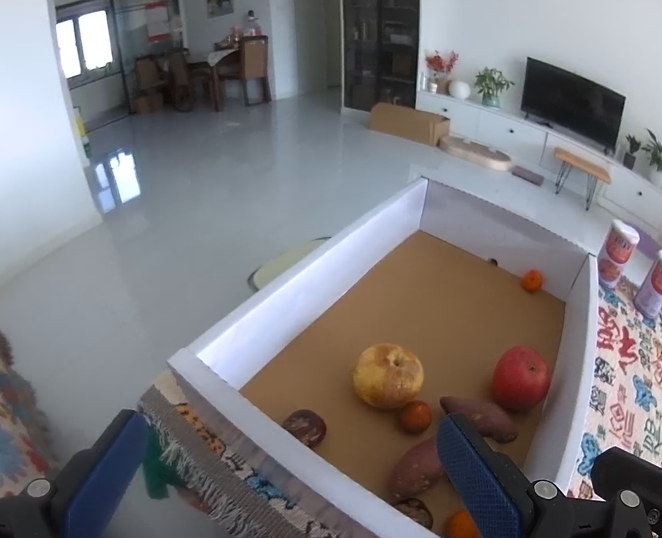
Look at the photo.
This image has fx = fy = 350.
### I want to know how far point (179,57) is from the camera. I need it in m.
Approx. 3.428 m.

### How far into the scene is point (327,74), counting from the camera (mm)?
Approx. 4269 mm.

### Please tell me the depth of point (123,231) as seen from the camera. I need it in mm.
Approx. 1543 mm.

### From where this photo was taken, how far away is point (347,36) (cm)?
Approx. 283.6 cm.

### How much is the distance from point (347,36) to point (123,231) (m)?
Approx. 2.718 m.

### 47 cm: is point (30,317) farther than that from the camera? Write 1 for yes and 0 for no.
1

